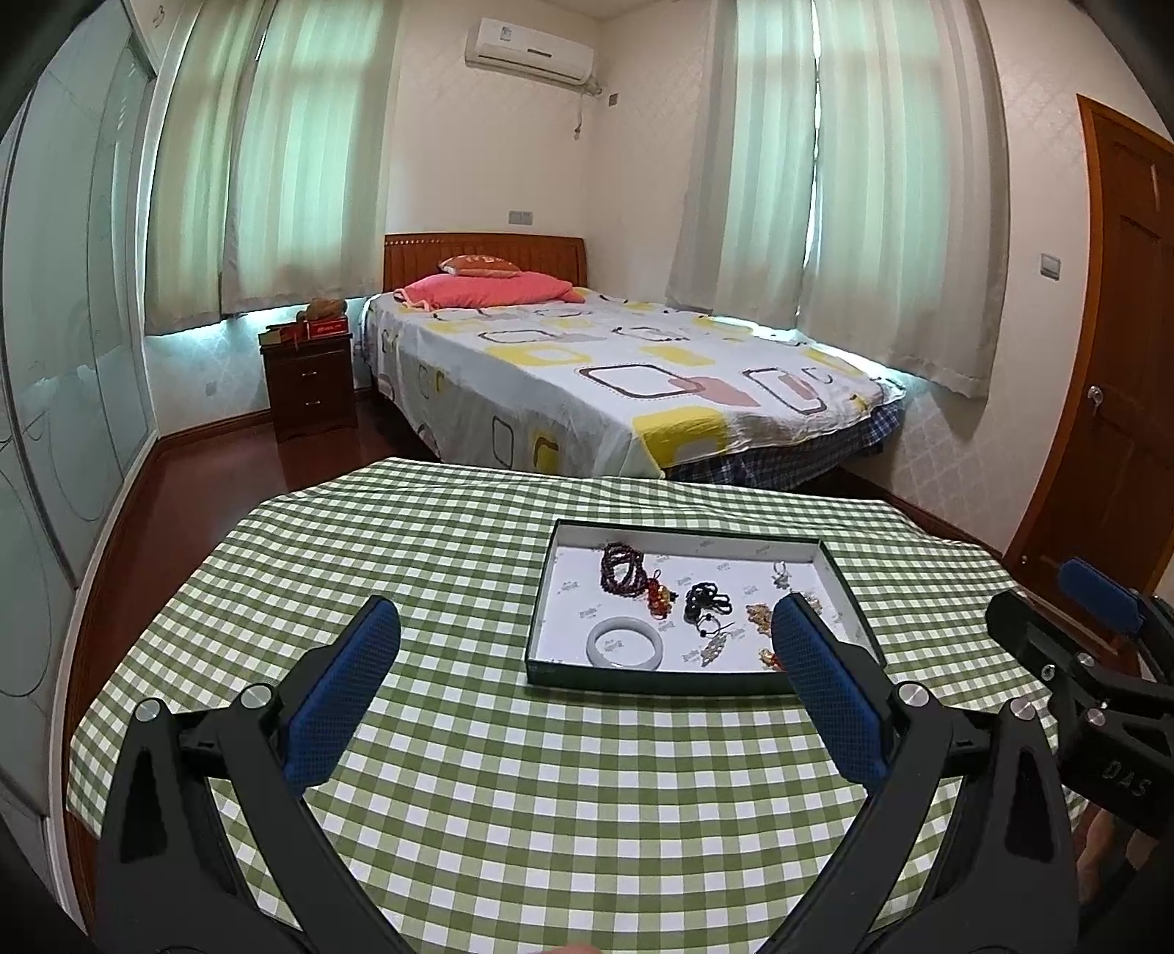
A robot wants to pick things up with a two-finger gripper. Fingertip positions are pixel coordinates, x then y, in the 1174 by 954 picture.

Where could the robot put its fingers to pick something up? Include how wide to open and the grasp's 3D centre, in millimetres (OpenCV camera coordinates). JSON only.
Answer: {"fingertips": [[680, 591], [711, 613]], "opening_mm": 42, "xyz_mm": [113, 134, 449]}

